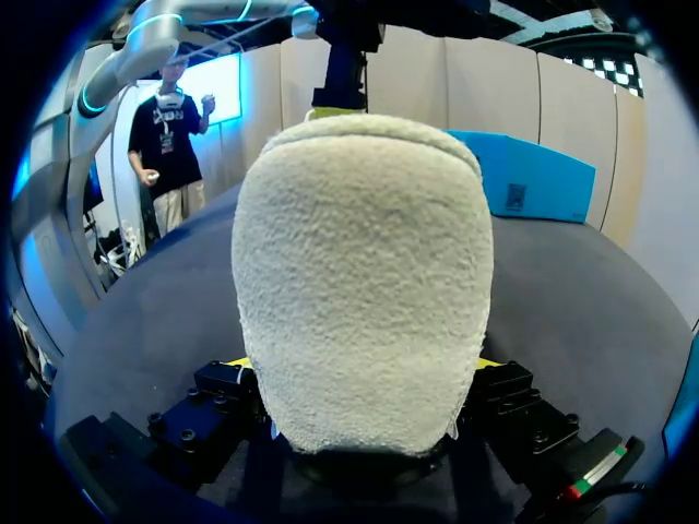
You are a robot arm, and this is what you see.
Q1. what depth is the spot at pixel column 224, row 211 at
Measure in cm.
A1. about 42 centimetres

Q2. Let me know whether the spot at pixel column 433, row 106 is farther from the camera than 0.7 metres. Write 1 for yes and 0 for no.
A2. 1

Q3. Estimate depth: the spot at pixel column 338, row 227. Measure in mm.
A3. about 45 millimetres

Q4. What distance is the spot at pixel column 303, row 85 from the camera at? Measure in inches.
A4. about 51 inches

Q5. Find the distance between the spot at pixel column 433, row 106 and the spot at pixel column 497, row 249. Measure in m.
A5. about 1.65 metres

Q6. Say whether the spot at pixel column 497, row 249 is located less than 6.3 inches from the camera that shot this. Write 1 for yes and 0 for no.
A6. 0

